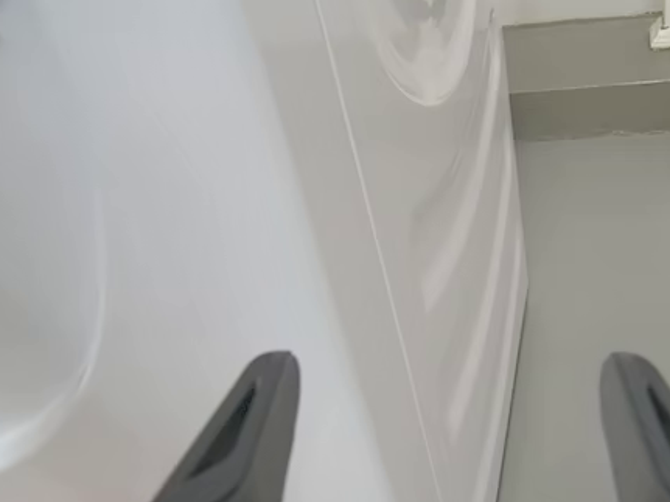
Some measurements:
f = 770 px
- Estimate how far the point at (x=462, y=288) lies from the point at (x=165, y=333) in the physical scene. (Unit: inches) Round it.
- 8 inches
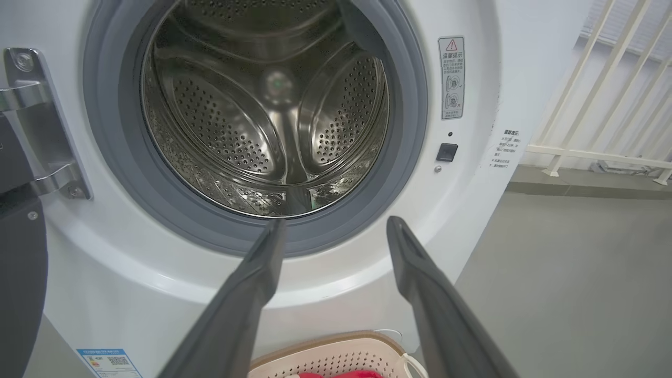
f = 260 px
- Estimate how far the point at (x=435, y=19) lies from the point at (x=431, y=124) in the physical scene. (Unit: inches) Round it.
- 4 inches
